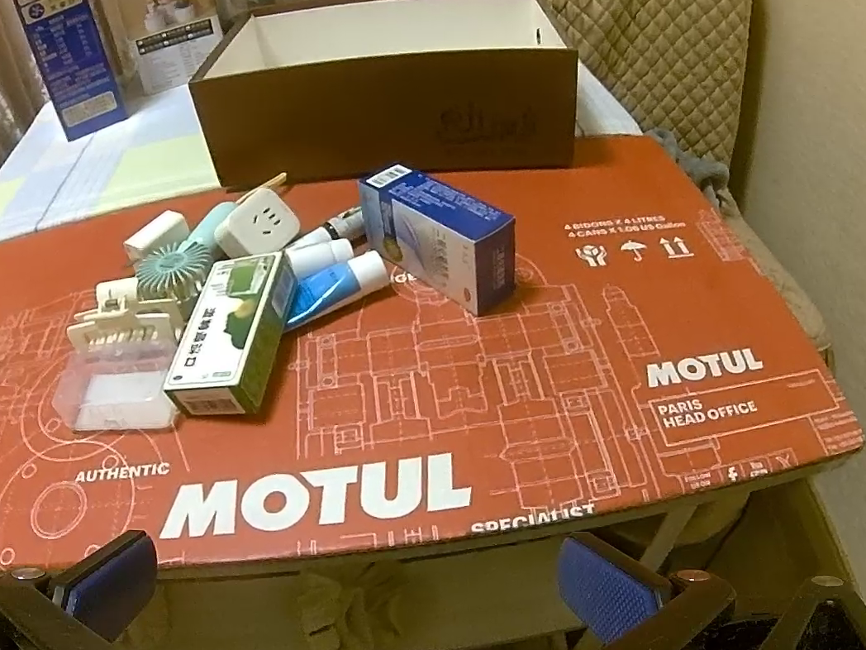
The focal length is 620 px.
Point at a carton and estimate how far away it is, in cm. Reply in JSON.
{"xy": [442, 236], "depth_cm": 38.8}
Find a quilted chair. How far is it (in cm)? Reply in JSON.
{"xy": [640, 33], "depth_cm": 79.5}
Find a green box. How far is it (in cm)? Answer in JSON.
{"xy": [227, 335], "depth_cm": 38.0}
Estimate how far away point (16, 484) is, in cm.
37.3
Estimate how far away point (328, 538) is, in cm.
32.2
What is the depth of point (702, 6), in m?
0.745
